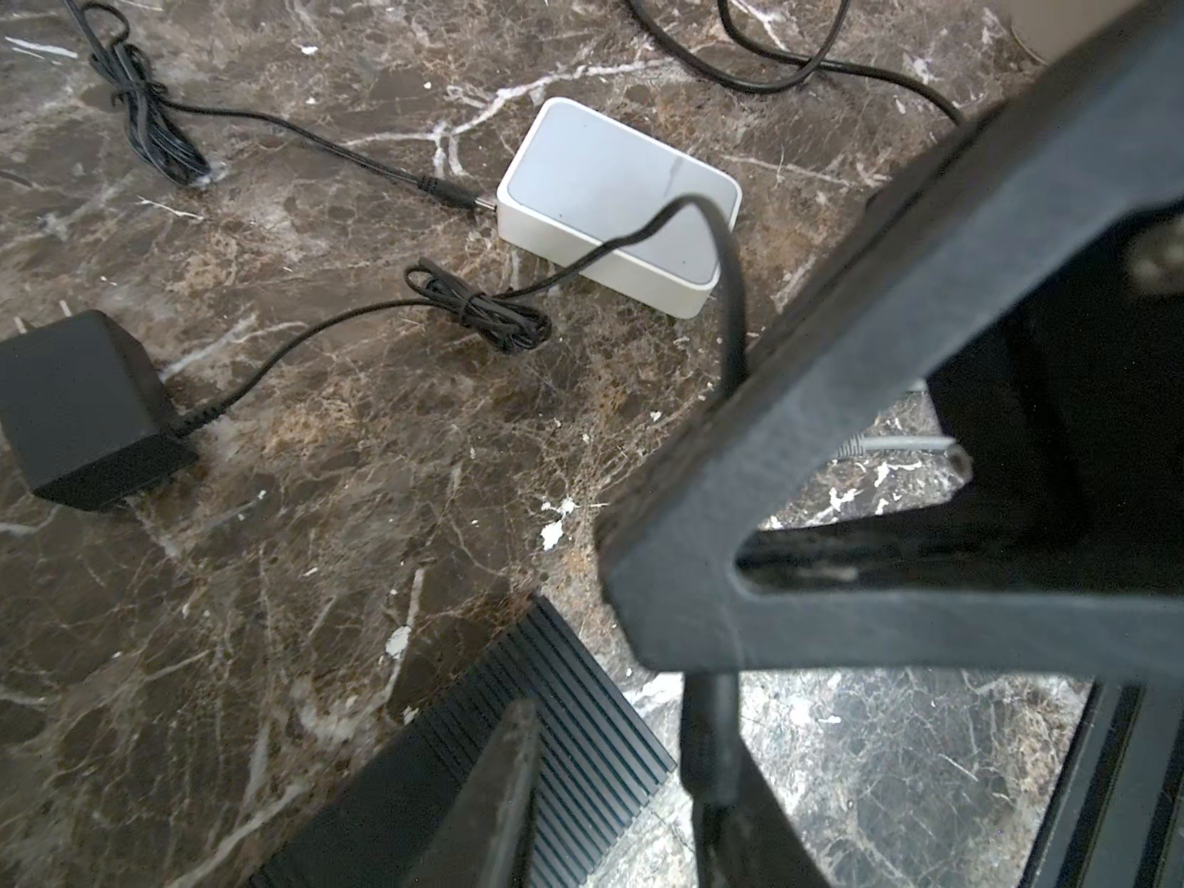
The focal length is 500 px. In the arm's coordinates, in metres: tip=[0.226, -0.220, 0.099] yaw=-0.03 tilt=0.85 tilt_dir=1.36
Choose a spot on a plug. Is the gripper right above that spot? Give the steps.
Plug: pixel (708, 731)
Spot straight below the gripper: (567, 698)
Error right in the image ≈ 0.009 m
Error up in the image ≈ 0.003 m
Image right, in the arm's axes = (cos(yaw), sin(yaw)) = (cos(-0.03), sin(-0.03)) = (1.000, -0.030)
Image up, in the arm's axes = (-sin(yaw), cos(yaw)) = (0.030, 1.000)
Move = error right · image right + error up · image up = 0.009 · (1.000, -0.030) + 0.003 · (0.030, 1.000) = (0.009, 0.003) m
New position = tip + move = (0.226, -0.220) + (0.009, 0.003) = (0.235, -0.217) m
Length of the move = √(0.009² + 0.003²) = 0.009 m
Lined up (within 0.02 m)? 0.009 < 0.02, so yes
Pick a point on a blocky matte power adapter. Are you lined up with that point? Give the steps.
Blocky matte power adapter: pixel (79, 408)
Spot straight below the gripper: (567, 698)
Error right in the image ≈ -0.153 m
Error up in the image ≈ 0.079 m
Image right, in the arm's axes = (cos(yaw), sin(yaw)) = (cos(-0.03), sin(-0.03)) = (1.000, -0.030)
Image up, in the arm's axes = (-sin(yaw), cos(yaw)) = (0.030, 1.000)
Move = error right · image right + error up · image up = -0.153 · (1.000, -0.030) + 0.079 · (0.030, 1.000) = (-0.151, 0.084) m
New position = tip + move = (0.226, -0.220) + (-0.151, 0.084) = (0.075, -0.136) m
Length of the move = √((-0.151)² + 0.084²) = 0.173 m
Lined up (within 0.02 m)? 0.173 ≥ 0.02, so no
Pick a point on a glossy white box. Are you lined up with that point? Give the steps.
Glossy white box: pixel (618, 208)
Spot straight below the gripper: (567, 698)
Error right in the image ≈ 0.018 m
Error up in the image ≈ 0.187 m
Image right, in the arm's axes = (cos(yaw), sin(yaw)) = (cos(-0.03), sin(-0.03)) = (1.000, -0.030)
Image up, in the arm's axes = (-sin(yaw), cos(yaw)) = (0.030, 1.000)
Move = error right · image right + error up · image up = 0.018 · (1.000, -0.030) + 0.187 · (0.030, 1.000) = (0.024, 0.186) m
New position = tip + move = (0.226, -0.220) + (0.024, 0.186) = (0.250, -0.034) m
Length of the move = √(0.024² + 0.186²) = 0.188 m
Lined up (within 0.02 m)? 0.188 ≥ 0.02, so no
